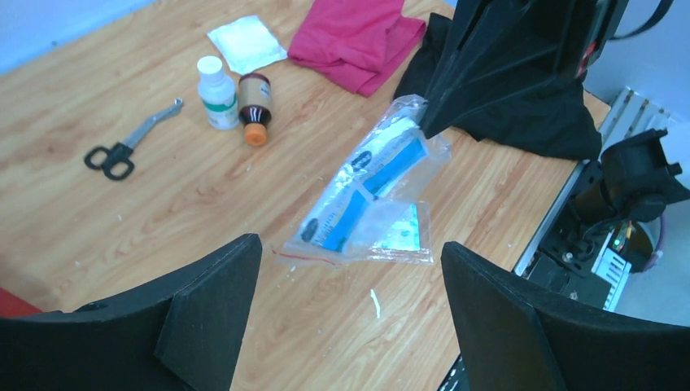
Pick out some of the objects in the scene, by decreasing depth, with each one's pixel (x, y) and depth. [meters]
- pink cloth: [357, 45], 0.563 m
- white packet: [247, 46], 0.563 m
- brown bottle: [255, 99], 0.470 m
- black scissors: [115, 162], 0.448 m
- white bottle: [216, 90], 0.434 m

